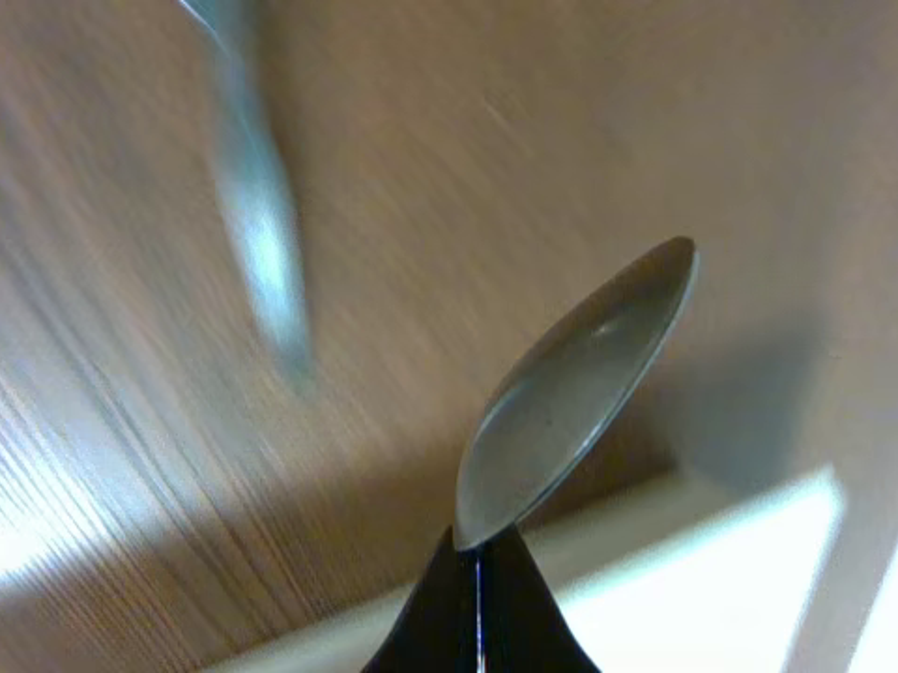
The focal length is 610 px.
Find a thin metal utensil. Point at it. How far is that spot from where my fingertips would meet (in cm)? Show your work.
Where the fingertips would meet: at (480, 552), depth ≈ 9.5 cm
Thin metal utensil: at (249, 169), depth ≈ 14.3 cm
Ahead = object depth - fingertip depth = 14.3 - 9.5 = 4.8 cm
Right of the fingertips ≈ -5.5 cm
Down from the fingertips ≈ -7.4 cm
Straight-line distance = sqrt(ahead^2 + right^2 + down^2) = sqrt(4.8^2 + (-5.5)^2 + (-7.4)^2) = 10.4 cm
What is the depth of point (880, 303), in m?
0.28
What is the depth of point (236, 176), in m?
0.14
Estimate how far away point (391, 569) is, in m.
0.23
